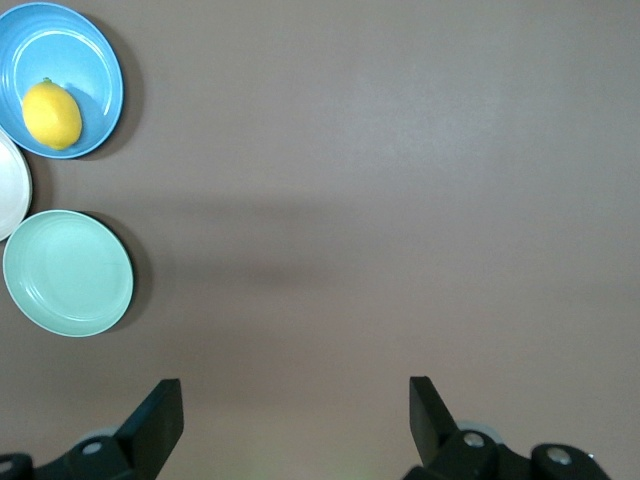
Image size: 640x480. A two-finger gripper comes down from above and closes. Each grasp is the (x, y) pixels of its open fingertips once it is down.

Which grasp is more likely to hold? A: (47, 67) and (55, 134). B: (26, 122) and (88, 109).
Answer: B

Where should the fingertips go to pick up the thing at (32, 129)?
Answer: [[36, 143], [90, 132]]

